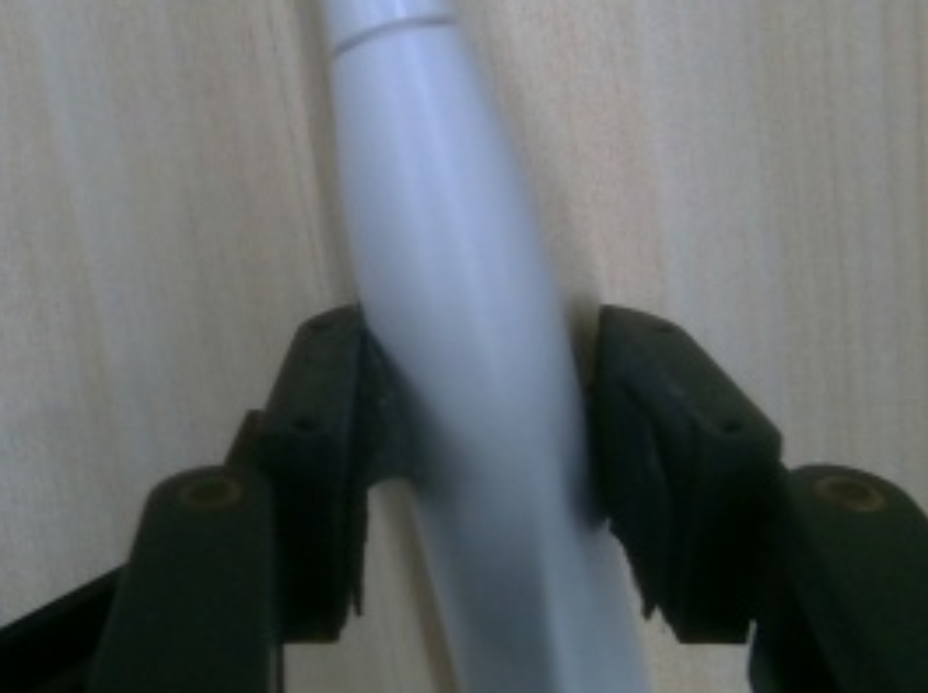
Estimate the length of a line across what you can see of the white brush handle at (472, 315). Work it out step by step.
Real span ≈ 2.1 cm
Edges: (379, 339), (555, 295)
Span in pixels = sqrt((555 - 379)^2 + (339 - 295)^2) = 181 px
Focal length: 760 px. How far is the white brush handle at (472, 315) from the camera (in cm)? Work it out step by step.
Depth = focal length * real span / span in pixels = 760 * 2.1 / 181 = 8.8 cm
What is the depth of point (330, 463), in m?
0.069
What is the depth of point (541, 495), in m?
0.085
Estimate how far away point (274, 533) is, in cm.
6.3
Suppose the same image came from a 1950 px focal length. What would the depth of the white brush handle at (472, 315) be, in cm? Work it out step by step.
Depth = focal length * real span / span in pixels = 1950 * 2.1 / 181 = 22.6 cm
